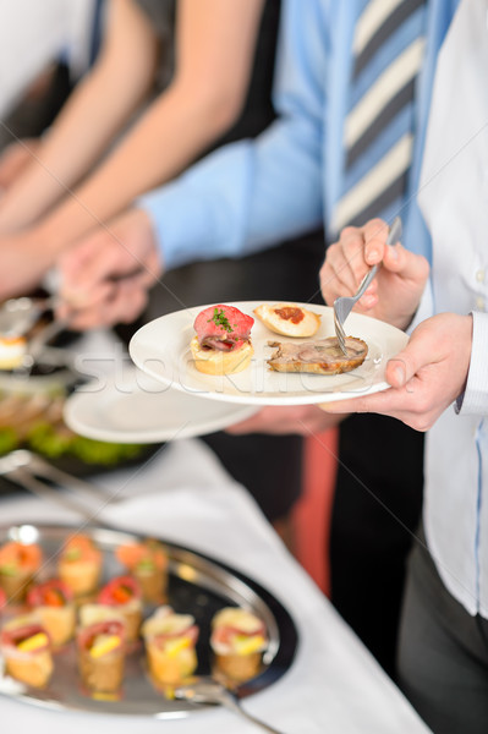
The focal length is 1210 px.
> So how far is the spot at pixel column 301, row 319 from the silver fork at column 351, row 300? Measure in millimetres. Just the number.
50
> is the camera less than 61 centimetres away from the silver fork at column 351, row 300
no
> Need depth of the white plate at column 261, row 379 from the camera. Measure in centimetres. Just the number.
107.6
